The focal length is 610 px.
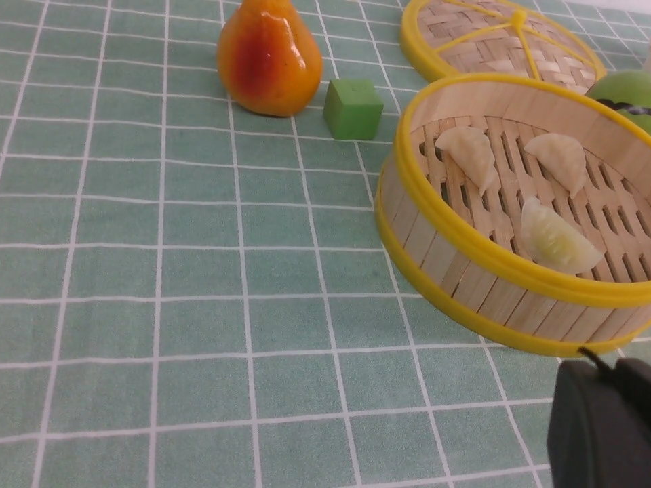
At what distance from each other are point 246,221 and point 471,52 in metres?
0.305

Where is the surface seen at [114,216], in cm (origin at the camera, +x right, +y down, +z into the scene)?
(-13.1, -1.7, 39.3)

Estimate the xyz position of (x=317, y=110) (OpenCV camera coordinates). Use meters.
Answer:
(-0.007, -0.112, 0.514)

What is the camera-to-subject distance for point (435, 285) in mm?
383

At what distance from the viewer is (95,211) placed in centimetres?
39.2

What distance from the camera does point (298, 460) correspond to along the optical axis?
0.308 meters

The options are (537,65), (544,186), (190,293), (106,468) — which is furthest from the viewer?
(537,65)

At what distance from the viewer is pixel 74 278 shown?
1.167ft

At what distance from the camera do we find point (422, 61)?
57.2 cm

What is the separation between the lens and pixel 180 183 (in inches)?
16.73

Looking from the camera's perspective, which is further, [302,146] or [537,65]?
[537,65]

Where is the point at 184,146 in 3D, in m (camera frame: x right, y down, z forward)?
(-0.101, -0.070, 0.451)

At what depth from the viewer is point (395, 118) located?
528 mm

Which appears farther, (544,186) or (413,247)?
(544,186)

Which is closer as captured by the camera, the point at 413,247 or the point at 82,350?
the point at 82,350

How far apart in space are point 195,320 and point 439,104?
0.244 m

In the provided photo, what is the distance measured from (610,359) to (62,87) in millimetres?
434

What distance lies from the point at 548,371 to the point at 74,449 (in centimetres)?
26.9

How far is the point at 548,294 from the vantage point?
342 mm

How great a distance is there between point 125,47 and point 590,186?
38.9 centimetres

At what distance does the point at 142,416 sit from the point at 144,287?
0.263 feet

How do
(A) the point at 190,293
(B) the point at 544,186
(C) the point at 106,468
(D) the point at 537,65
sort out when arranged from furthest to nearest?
(D) the point at 537,65, (B) the point at 544,186, (A) the point at 190,293, (C) the point at 106,468

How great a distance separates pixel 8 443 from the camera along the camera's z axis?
0.946 feet
